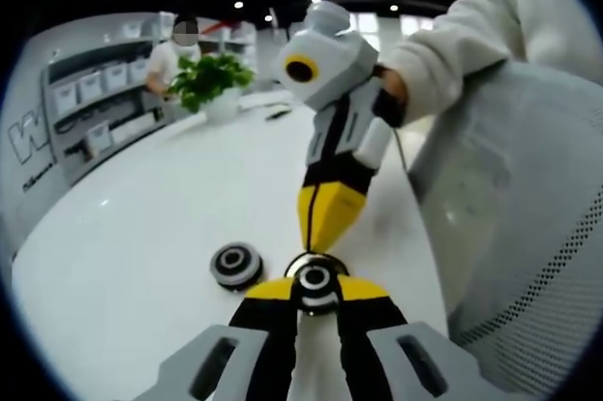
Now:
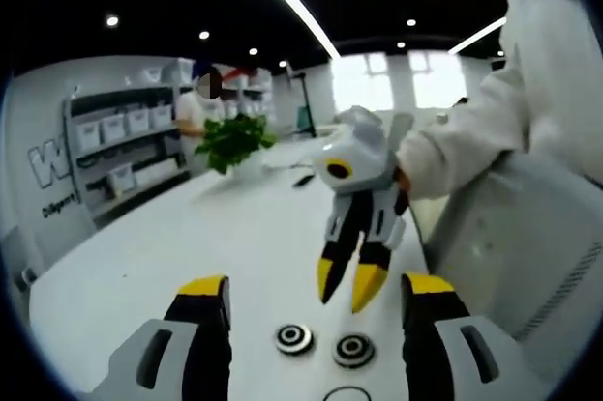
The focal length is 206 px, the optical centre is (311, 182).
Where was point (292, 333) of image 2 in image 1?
[235, 257]
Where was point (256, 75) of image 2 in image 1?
[240, 28]
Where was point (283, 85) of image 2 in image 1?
[267, 39]
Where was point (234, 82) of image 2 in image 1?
[216, 35]
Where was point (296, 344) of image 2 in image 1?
[237, 273]
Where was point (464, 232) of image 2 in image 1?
[457, 153]
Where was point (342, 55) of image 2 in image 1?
hidden
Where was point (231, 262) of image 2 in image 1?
[187, 187]
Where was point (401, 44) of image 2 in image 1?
[394, 7]
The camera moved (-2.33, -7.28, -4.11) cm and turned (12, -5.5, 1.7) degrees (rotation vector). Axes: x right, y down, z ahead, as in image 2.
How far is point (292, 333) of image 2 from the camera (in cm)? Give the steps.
Match in image 1: (235, 257)
Lens distortion: too large to triangulate
Depth by eye ≈ 17.6 cm
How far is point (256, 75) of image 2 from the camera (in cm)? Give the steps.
Match in image 1: (240, 28)
Lens distortion: too large to triangulate
Depth by eye ≈ 387.6 cm
